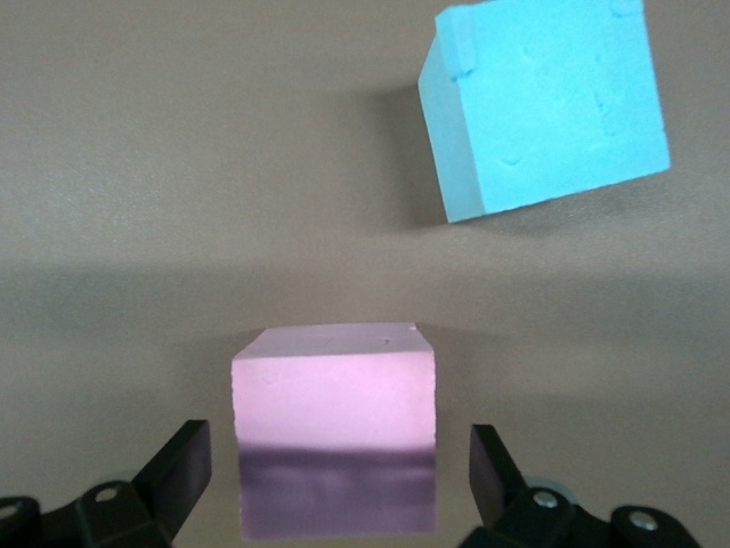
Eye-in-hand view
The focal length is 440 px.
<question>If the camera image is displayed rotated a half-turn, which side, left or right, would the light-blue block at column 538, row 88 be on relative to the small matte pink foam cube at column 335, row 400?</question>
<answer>Left</answer>
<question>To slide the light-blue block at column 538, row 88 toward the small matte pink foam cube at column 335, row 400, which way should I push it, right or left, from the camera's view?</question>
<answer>Left</answer>
